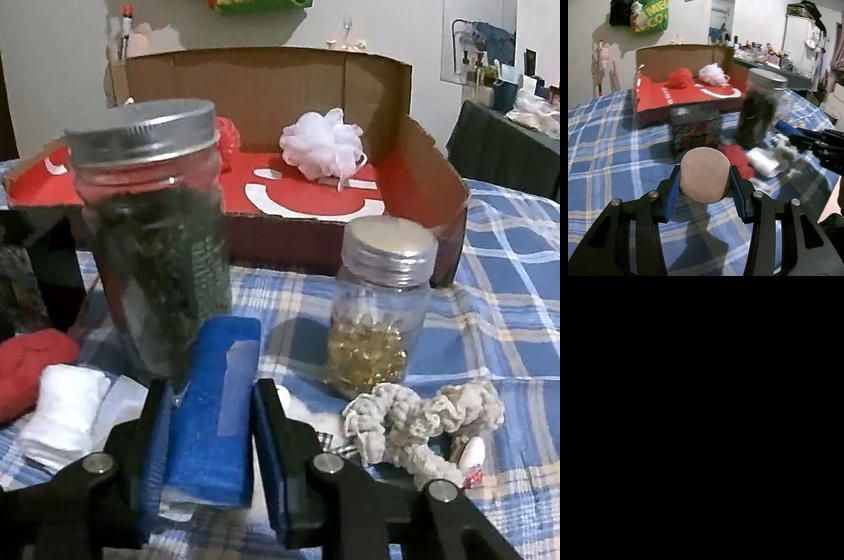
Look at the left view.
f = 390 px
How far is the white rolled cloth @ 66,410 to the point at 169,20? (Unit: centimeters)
My estimate is 139.5 cm.
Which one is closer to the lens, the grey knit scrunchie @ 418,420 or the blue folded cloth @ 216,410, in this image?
I'd say the blue folded cloth.
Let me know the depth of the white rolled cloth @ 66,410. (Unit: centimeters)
Depth: 13.4 cm.
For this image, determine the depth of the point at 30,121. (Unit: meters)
Maybe 1.339 m.
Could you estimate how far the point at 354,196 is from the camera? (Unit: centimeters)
Roughly 38.4 cm.
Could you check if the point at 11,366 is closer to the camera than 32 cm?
yes
